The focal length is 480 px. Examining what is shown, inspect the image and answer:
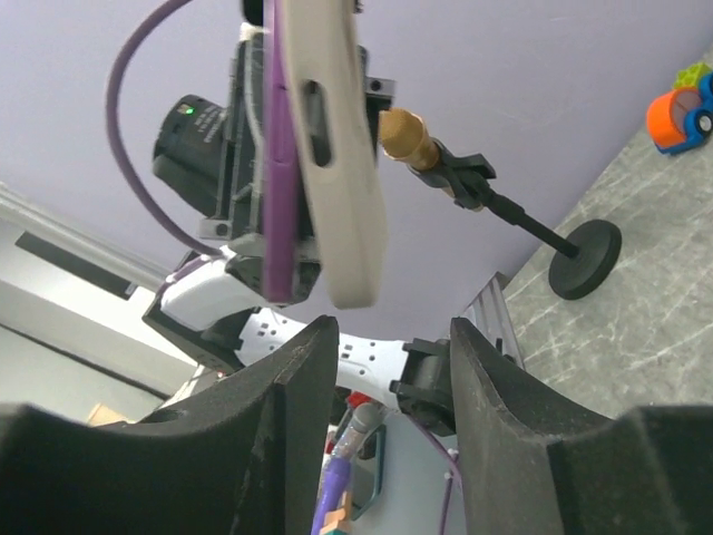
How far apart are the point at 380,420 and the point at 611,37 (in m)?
0.731

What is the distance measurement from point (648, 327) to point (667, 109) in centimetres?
24.0

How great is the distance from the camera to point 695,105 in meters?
0.484

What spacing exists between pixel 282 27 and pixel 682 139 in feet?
1.761

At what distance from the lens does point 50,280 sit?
324.3cm

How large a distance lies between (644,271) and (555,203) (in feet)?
0.856

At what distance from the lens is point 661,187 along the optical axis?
51.1cm

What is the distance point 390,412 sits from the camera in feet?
2.992

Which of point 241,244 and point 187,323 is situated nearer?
point 241,244

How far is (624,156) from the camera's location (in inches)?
24.17

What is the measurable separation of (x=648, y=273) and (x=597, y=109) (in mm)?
293

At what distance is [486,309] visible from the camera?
2.482 feet

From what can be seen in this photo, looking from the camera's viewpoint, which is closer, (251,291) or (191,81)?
(251,291)

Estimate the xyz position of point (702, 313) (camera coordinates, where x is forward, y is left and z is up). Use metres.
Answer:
(0.381, -0.295, -0.040)

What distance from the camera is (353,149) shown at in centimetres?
12.0

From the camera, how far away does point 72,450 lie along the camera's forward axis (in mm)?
42

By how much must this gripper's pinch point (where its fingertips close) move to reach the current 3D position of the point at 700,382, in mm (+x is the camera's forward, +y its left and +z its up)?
(203, -260, -74)

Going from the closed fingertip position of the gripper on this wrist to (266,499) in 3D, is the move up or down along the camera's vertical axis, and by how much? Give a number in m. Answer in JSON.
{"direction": "down", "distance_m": 0.020}

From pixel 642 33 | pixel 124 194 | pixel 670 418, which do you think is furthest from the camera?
pixel 124 194

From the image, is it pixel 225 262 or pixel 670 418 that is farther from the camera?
pixel 225 262

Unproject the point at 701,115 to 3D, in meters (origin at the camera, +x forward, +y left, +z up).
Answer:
(0.477, -0.370, 0.164)

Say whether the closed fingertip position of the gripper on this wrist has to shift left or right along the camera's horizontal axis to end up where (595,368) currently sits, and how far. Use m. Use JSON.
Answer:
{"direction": "right", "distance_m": 0.234}

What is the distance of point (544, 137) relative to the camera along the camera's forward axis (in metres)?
0.672

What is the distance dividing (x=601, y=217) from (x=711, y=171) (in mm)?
154

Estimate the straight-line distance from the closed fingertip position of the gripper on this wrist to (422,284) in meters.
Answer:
0.674

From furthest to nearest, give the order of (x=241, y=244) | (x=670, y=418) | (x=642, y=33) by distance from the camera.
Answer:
(x=642, y=33) → (x=241, y=244) → (x=670, y=418)

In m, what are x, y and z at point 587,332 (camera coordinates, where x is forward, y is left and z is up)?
(0.509, -0.255, -0.072)
